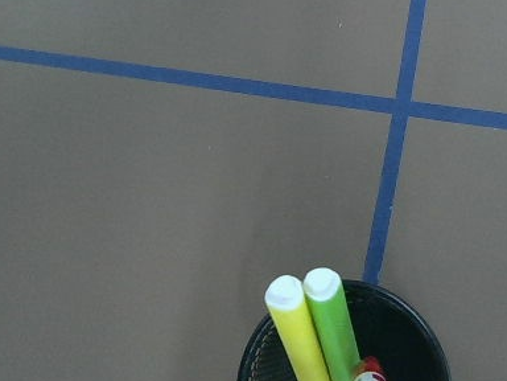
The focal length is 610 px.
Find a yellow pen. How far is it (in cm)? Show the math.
Pixel: (285, 295)
Edge pixels: (290, 360), (321, 351)
Size in pixels = √((321 − 290)² + (360 − 351)²) = 32 px
Actual size ≈ 1.4 cm
Distance from the camera = focal length × actual size ÷ size in pixels = 610 × 1.4 ÷ 32 = 26.7 cm
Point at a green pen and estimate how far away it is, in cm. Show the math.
Pixel: (324, 285)
Edge pixels: (321, 346), (354, 336)
Size in pixels = √((354 − 321)² + (346 − 336)²) = 34 px
Actual size ≈ 1.5 cm
Distance from the camera = focal length × actual size ÷ size in pixels = 610 × 1.5 ÷ 34 = 26.9 cm
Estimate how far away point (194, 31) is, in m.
0.431
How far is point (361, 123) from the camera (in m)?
0.392
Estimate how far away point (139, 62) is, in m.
0.430
